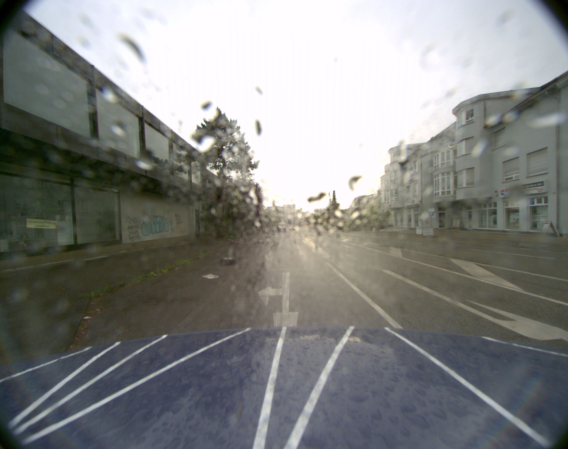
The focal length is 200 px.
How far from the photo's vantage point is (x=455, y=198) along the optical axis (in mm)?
20298

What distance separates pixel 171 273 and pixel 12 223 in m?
6.15

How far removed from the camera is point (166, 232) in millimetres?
13777

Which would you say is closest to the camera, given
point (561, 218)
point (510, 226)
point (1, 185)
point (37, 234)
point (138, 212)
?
point (1, 185)

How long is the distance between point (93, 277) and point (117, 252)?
172 inches

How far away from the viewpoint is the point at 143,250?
455 inches

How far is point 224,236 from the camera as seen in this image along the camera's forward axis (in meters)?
19.2

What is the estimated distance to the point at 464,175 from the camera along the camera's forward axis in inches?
738

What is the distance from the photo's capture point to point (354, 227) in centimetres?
4015

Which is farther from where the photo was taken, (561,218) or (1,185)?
(561,218)

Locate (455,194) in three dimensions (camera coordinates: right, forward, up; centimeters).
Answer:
(1733, 2034, 331)

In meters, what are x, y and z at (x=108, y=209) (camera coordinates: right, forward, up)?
(-9.96, 11.24, 1.00)

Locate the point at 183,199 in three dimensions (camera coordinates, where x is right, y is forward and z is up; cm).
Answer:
(-822, 1620, 219)

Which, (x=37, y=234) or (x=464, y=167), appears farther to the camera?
(x=464, y=167)

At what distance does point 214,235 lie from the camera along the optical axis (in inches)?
667

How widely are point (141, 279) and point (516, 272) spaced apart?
11.0 metres

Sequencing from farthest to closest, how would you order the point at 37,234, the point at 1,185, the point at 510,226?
the point at 510,226 → the point at 37,234 → the point at 1,185

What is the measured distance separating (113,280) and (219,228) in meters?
13.4

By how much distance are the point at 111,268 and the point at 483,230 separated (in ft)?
90.6

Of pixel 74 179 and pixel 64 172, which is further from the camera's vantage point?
pixel 74 179

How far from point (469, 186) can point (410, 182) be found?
893 centimetres

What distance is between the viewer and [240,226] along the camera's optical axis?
1070 inches

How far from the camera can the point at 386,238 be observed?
19131 millimetres
